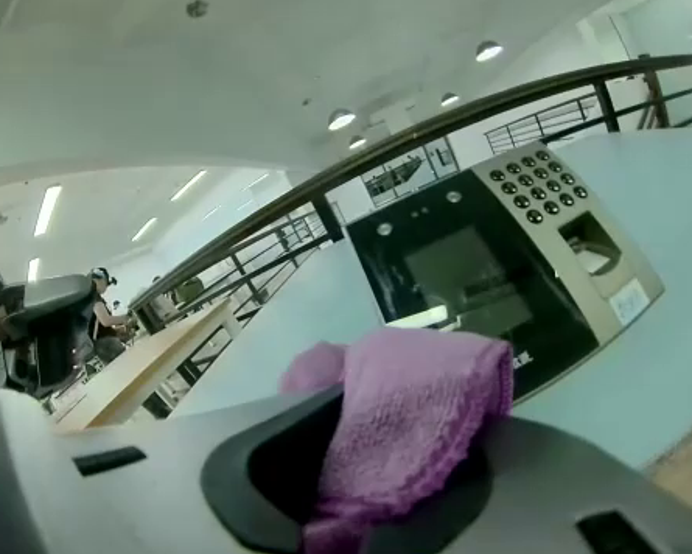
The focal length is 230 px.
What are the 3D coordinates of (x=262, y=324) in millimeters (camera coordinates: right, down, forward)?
(-156, 89, 421)

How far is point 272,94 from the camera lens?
326.0cm

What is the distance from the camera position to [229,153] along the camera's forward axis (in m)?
2.866

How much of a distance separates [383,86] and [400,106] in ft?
3.644

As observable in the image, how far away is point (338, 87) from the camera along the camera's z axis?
381.7cm

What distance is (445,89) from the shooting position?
15.250ft

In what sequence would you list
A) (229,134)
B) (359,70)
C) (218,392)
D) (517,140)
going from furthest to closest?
(517,140) → (359,70) → (229,134) → (218,392)

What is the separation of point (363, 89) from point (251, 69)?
8.333 ft

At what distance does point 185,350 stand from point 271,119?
181.35 inches

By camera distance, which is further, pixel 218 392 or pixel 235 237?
pixel 235 237

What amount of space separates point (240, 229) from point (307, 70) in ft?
12.412

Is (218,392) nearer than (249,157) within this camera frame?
Yes

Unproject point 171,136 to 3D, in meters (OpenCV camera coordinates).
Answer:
(-1.860, -1.469, 1.929)

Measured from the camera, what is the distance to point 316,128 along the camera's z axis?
486.8 cm

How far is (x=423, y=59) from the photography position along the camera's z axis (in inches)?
145.92

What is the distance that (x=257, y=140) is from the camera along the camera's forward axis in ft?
11.587

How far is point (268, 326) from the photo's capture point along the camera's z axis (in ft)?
1.316

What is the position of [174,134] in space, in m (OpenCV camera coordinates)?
(-1.856, -1.509, 1.967)

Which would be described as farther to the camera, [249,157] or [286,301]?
[249,157]

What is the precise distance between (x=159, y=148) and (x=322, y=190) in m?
2.176

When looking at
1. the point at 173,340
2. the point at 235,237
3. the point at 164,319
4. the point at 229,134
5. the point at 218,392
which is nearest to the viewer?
the point at 218,392

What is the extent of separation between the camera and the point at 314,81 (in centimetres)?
339.7

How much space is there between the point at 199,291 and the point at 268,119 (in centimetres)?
352.9
